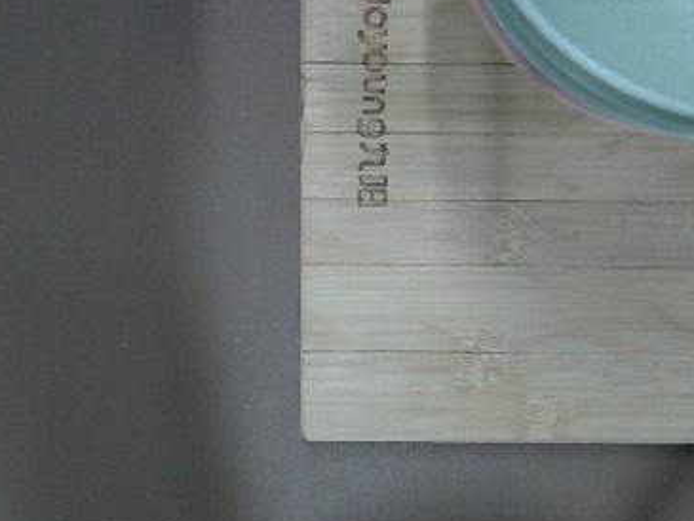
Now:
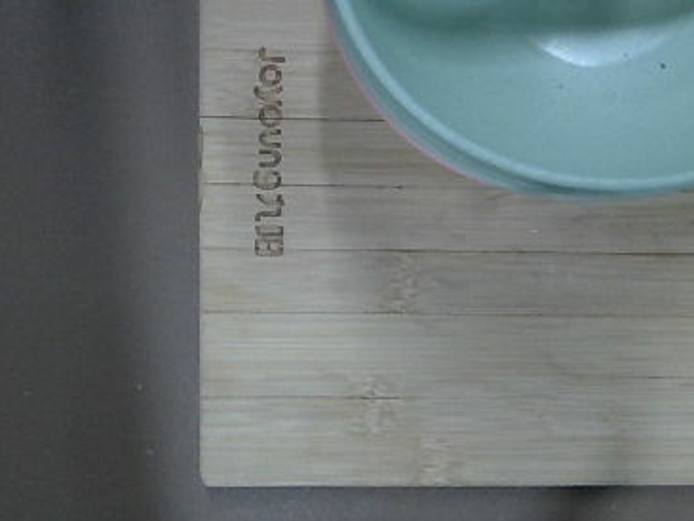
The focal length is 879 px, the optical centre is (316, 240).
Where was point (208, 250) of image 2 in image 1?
[309, 200]
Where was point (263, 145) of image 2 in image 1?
[367, 91]
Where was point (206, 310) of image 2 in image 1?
[307, 263]
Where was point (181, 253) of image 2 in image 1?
[279, 205]
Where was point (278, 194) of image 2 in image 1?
[382, 143]
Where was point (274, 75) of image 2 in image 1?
[379, 17]
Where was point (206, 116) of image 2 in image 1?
[308, 62]
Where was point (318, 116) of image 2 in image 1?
[424, 61]
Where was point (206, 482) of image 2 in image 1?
[306, 436]
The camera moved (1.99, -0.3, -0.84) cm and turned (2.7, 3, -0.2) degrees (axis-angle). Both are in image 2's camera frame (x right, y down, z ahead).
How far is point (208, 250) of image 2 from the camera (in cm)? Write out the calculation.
Match in image 1: (309, 200)
Lens distortion: small
With the camera's turn undone = (309, 200) rotated by (-2.7, -3, 0.2) degrees = (263, 241)
Shift in x = 263 − 208 = 55 px
Pixels from centre = 263 − 316 = -53 px
Depth = (focal length × move right − pixels from centre × move ahead) ÷ shift = (879 × 1.99 − (-53) × (-0.84)) ÷ 55 = (1749.21 − 44.52) ÷ 55 = 1704.69 ÷ 55 = 31.0 cm
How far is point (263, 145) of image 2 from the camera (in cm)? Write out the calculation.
Match in image 1: (367, 91)
Lens distortion: small
With the camera's turn undone = (367, 91) rotated by (-2.7, -3, 0.2) degrees = (321, 134)
Shift in x = 321 − 263 = 58 px
Pixels from centre = 321 − 316 = 5 px
Depth = (focal length × move right − pixels from centre × move ahead) ÷ shift = (879 × 1.99 − 5 × (-0.84)) ÷ 58 = (1749.21 − (-4.2)) ÷ 58 = 1753.41 ÷ 58 = 30.2 cm
